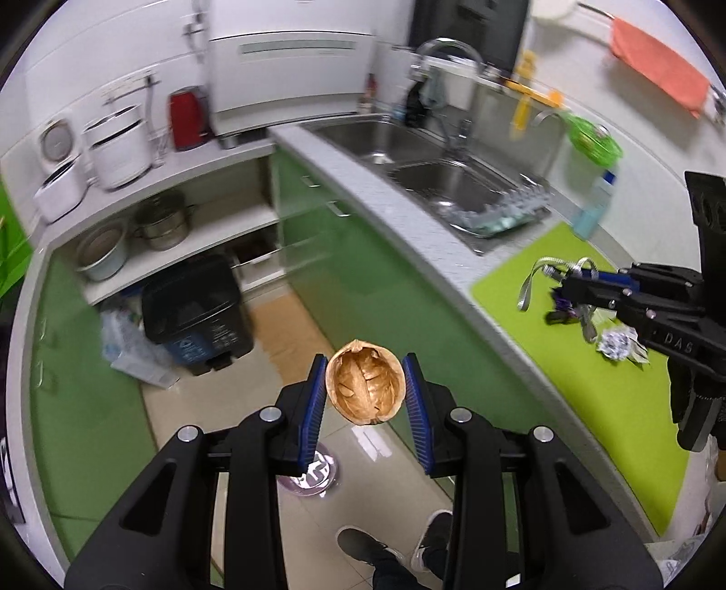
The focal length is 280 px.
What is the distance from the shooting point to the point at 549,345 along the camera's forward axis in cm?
35.3

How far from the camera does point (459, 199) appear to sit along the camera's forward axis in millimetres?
764

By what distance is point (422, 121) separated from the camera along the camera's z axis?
0.887 meters

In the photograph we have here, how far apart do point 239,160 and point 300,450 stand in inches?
37.70

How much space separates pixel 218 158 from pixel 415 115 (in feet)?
2.307

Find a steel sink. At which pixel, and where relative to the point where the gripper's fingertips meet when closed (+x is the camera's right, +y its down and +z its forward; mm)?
[435, 177], offset (214, -375, 620)

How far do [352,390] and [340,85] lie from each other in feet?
3.319

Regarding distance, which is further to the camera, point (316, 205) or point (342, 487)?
point (342, 487)

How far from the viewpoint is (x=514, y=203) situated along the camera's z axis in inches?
16.83

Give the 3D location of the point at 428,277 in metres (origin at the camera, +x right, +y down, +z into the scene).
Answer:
(0.108, -0.026, 0.453)

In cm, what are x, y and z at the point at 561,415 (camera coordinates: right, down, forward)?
(28.4, 17.4, 29.7)

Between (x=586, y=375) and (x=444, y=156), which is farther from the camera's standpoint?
(x=444, y=156)

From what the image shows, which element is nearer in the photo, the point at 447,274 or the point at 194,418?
the point at 447,274

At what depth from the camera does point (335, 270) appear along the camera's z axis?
32.36 inches

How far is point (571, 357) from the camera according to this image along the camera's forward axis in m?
0.341

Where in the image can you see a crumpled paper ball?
(614, 344)

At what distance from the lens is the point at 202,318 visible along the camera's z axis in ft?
2.742

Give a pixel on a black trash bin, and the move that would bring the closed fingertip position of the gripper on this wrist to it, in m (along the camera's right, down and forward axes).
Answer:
(195, 310), offset (-0.578, 0.023, 0.716)

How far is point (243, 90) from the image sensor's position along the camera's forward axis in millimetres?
613

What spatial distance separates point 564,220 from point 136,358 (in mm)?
1489
